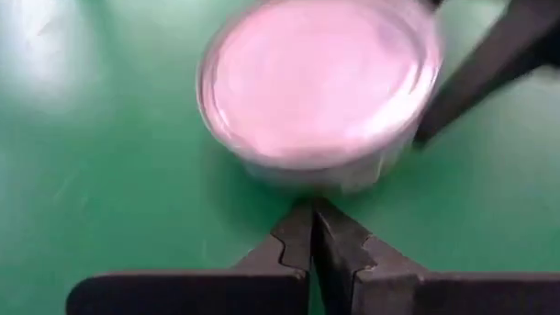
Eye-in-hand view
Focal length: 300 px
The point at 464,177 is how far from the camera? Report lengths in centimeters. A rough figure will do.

13 cm

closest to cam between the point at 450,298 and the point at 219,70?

the point at 450,298

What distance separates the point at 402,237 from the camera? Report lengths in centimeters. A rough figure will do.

11 cm

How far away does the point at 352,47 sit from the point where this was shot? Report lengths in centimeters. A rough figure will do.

10 cm

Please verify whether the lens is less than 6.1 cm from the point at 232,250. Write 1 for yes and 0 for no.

0

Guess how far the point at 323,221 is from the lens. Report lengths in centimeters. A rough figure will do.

8 cm

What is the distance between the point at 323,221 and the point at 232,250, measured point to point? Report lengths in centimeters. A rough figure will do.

4 cm

